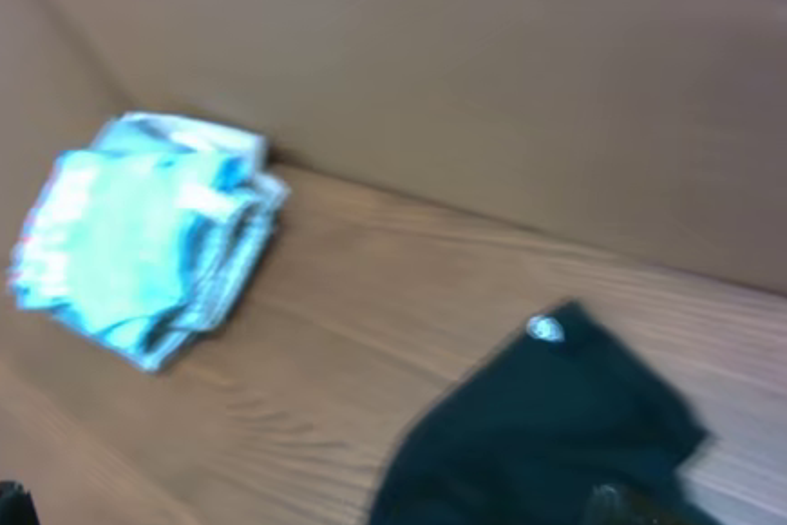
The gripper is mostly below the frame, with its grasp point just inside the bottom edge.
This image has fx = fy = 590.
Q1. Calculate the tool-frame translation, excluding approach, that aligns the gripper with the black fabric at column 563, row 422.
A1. The gripper should go 195 millimetres to the right and 202 millimetres down.

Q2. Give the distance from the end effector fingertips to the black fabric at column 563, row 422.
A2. My estimate: 412 millimetres.

